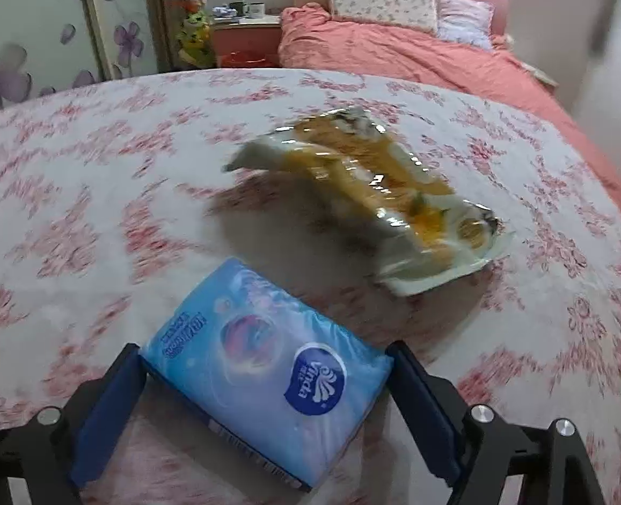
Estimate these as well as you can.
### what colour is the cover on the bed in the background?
coral pink

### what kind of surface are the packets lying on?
they're on a table covered with a white cloth with a red floral print.

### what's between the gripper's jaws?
a blue plastic-wrapped packet

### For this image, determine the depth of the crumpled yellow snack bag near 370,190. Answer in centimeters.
13.3

